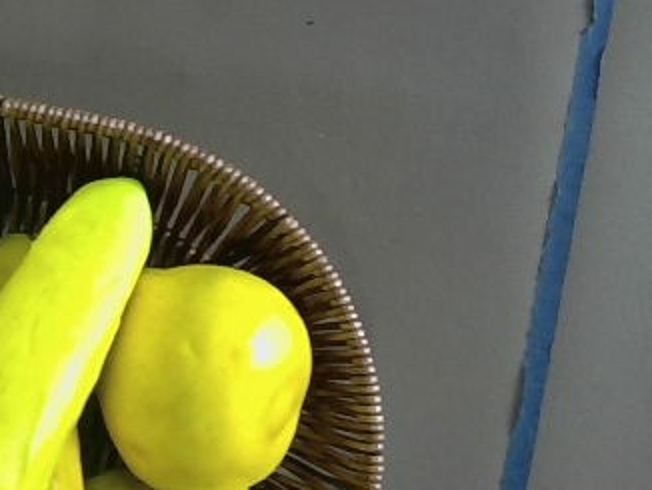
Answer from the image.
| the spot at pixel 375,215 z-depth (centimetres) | 37 |
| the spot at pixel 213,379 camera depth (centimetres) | 29 |
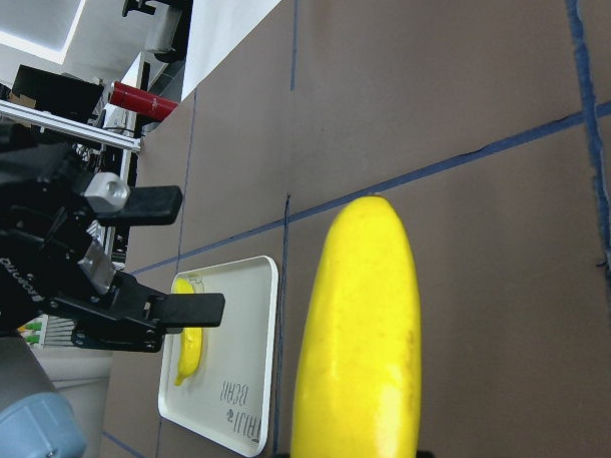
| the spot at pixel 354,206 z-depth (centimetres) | 17 |
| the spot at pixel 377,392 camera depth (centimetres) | 12 |
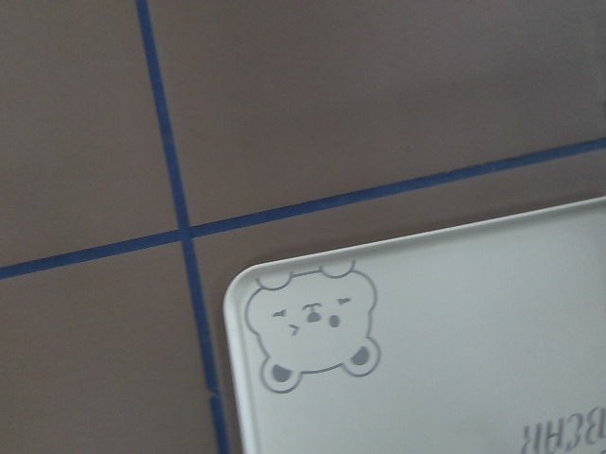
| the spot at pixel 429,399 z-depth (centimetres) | 37 |
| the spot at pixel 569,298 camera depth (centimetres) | 39 |
